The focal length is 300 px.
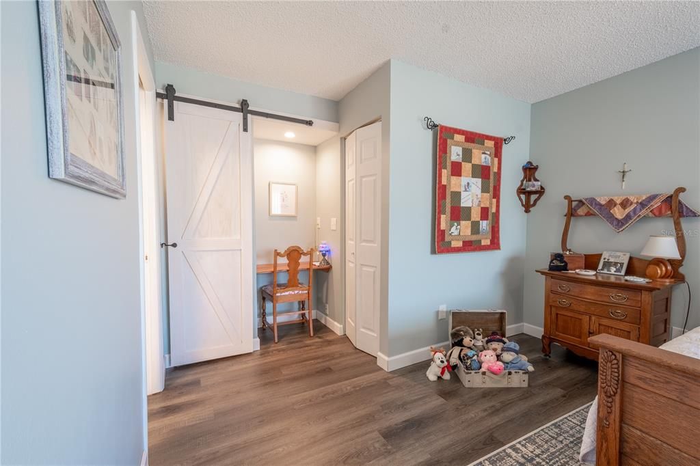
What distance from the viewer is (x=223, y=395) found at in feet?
7.48

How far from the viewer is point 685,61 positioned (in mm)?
2432

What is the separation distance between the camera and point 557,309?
2854 millimetres

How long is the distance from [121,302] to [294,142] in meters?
3.09

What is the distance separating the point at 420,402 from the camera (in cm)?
221

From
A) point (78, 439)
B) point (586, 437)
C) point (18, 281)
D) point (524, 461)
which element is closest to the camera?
point (18, 281)

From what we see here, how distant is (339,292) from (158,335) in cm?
182

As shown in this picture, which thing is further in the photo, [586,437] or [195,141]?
[195,141]

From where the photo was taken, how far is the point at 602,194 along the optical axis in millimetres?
2941

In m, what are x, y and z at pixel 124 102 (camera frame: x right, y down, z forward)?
(-0.96, -0.55, 1.29)

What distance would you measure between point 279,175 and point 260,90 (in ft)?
3.59

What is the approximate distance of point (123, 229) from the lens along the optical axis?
1.27 m

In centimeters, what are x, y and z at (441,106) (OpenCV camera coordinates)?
(87, -120, 288)

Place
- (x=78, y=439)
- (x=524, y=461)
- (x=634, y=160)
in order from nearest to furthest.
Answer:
1. (x=78, y=439)
2. (x=524, y=461)
3. (x=634, y=160)

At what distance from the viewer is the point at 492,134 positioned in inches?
127

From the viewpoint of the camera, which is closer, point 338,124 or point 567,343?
point 567,343

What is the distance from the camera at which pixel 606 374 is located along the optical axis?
1260mm

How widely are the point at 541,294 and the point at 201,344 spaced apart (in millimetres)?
3621

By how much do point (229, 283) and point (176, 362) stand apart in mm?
807

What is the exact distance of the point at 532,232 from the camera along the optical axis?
3.51 metres

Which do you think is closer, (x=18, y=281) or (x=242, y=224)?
(x=18, y=281)

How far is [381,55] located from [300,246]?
2456 millimetres

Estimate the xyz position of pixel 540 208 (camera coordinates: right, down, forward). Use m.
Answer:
(2.16, -0.28, 3.45)
